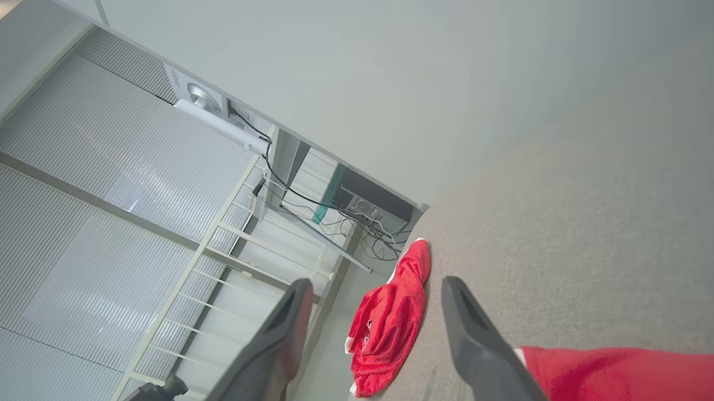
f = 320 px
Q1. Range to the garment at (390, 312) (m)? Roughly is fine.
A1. roughly 0.41 meters

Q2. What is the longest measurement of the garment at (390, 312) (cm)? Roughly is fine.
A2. roughly 24 centimeters

